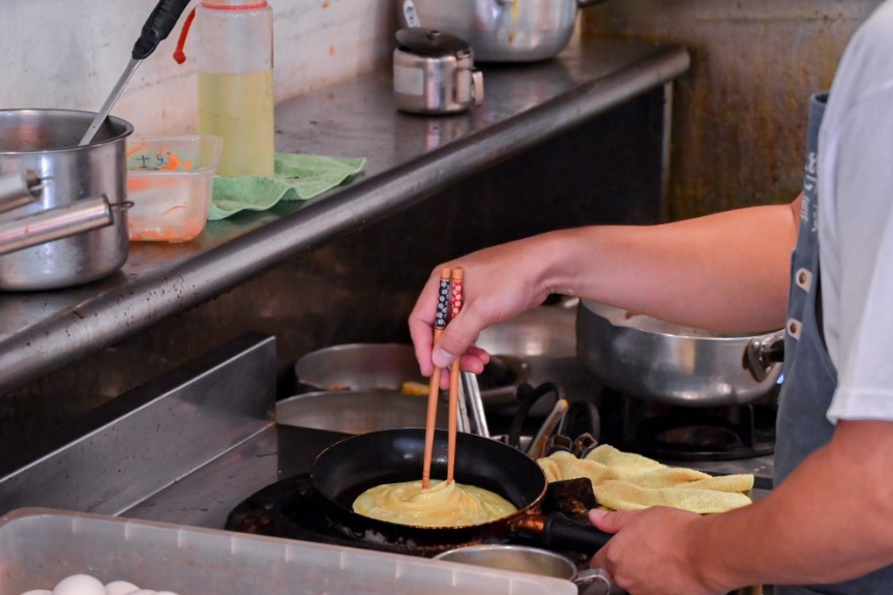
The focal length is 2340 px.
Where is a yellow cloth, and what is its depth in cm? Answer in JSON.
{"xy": [649, 482], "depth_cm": 242.4}
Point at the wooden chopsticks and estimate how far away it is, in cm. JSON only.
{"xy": [453, 374], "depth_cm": 229.5}
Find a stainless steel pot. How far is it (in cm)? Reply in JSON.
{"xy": [59, 168], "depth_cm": 204.2}
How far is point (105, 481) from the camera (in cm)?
232.8
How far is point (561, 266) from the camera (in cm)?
232.2
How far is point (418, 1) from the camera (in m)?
3.123
